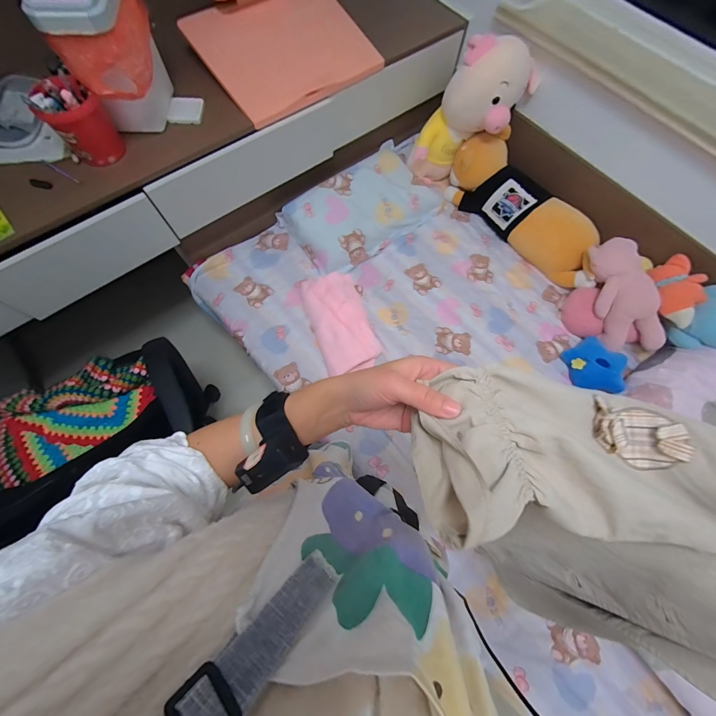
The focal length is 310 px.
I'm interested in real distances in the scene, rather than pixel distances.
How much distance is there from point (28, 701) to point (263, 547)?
0.111 meters

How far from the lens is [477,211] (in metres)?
1.194

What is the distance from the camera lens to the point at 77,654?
0.139 metres

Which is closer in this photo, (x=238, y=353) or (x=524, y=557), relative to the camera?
(x=524, y=557)

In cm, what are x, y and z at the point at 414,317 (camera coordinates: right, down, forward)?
(19.2, -13.7, 105.7)

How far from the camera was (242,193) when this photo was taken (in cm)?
96.1

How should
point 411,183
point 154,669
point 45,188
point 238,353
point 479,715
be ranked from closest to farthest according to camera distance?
point 154,669
point 479,715
point 45,188
point 411,183
point 238,353

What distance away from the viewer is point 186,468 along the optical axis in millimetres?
297

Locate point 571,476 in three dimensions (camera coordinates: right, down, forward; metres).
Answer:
(0.168, 0.093, 0.244)

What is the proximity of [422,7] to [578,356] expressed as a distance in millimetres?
1420

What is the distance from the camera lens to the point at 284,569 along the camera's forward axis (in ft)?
0.661

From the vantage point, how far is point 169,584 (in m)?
0.175

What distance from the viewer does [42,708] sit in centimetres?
12.4

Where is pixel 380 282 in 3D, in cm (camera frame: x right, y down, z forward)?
(7.8, -26.7, 109.3)

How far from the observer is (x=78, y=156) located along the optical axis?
74.9 centimetres

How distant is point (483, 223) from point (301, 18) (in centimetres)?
87.6

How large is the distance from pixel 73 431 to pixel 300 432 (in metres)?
0.802

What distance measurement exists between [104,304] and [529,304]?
1.446 m

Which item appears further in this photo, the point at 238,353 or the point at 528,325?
the point at 238,353

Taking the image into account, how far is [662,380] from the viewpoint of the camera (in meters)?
0.886

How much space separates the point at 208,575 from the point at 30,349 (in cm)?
130.4

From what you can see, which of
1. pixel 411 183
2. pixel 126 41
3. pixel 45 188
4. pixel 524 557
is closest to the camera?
pixel 524 557

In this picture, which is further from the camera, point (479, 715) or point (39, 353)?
point (39, 353)
